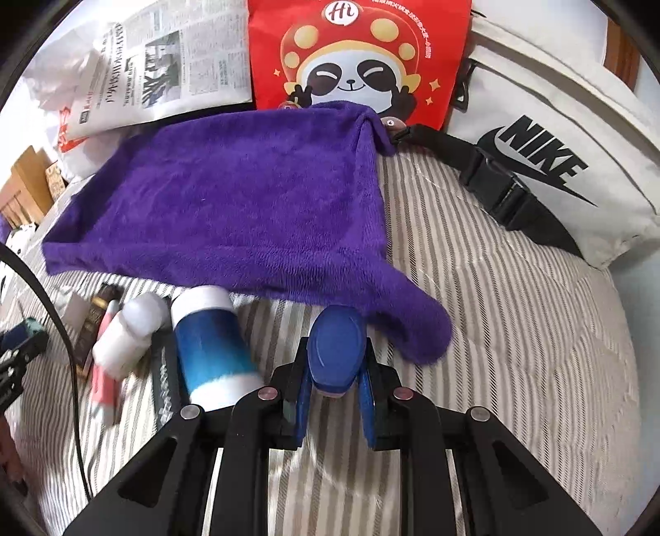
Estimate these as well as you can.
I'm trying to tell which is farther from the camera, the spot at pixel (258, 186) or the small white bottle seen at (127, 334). The spot at pixel (258, 186).
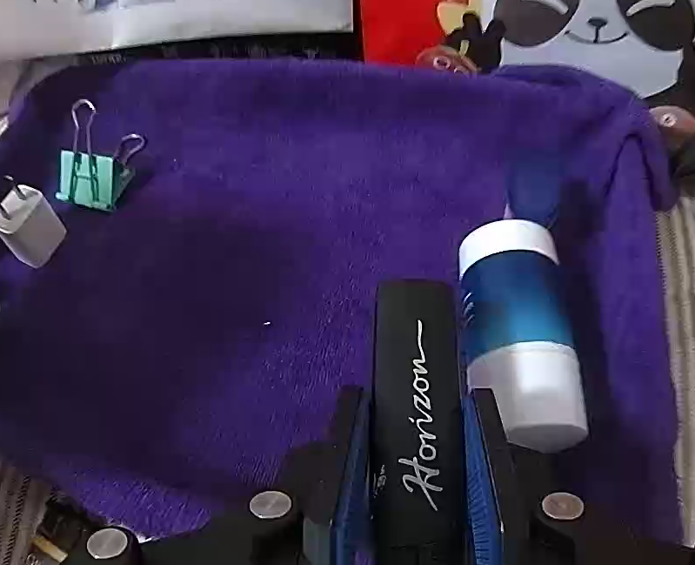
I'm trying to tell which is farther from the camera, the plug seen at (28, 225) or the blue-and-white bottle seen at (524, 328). The plug.
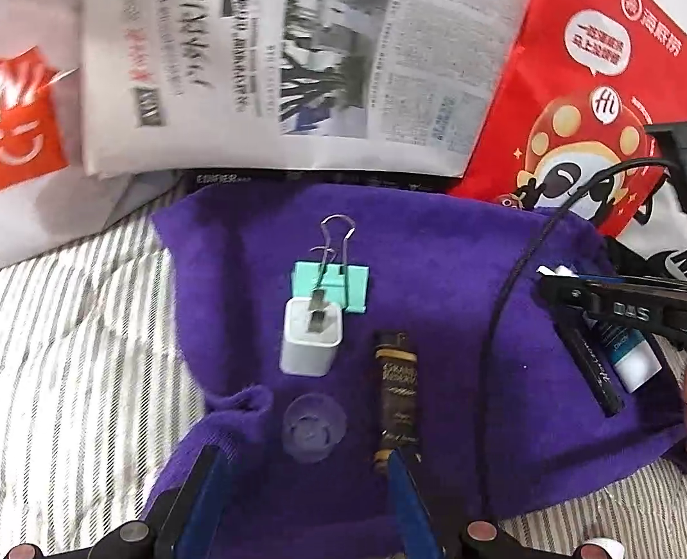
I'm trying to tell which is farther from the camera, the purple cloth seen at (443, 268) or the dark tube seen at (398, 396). The purple cloth.
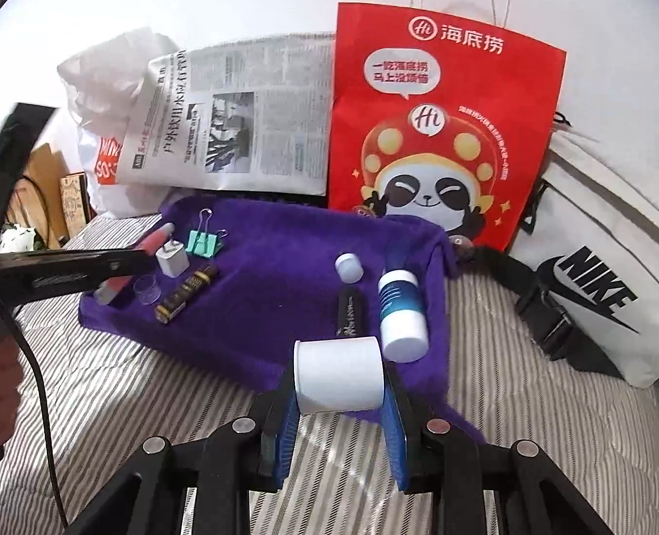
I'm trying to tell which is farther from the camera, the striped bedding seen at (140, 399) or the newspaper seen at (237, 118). The newspaper.
